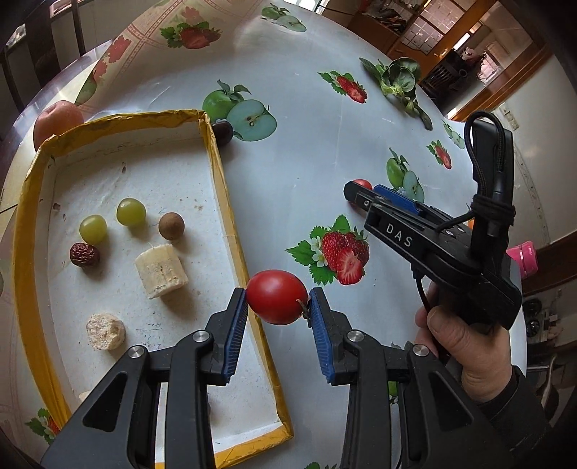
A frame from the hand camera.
- Given the brown longan at (x=170, y=226) and the dark plum at (x=222, y=132), return the one farther from the camera.
= dark plum
- Given the yellow-rimmed cardboard box at (x=220, y=173) and the red cherry tomato at (x=276, y=301), return the one farther from the camera.
= yellow-rimmed cardboard box
- Given pixel (x=281, y=208) and pixel (x=432, y=323), return the one farther from the camera.
= pixel (x=281, y=208)
- Given pixel (x=112, y=102) and pixel (x=464, y=283), return the one farther from the camera.
= pixel (x=112, y=102)
- Given pixel (x=222, y=71) and pixel (x=144, y=195), return the one farther from the camera.
= pixel (x=222, y=71)
- Tell me the distance from the viewpoint to pixel (x=432, y=164). (Unit: cm) Leave out the unit.
= 32.9
- Measure the yellow-rimmed cardboard box at (x=220, y=173) to the dark plum at (x=222, y=132), straight line. (Unit: cm) Leave out the unit.
= 6.8
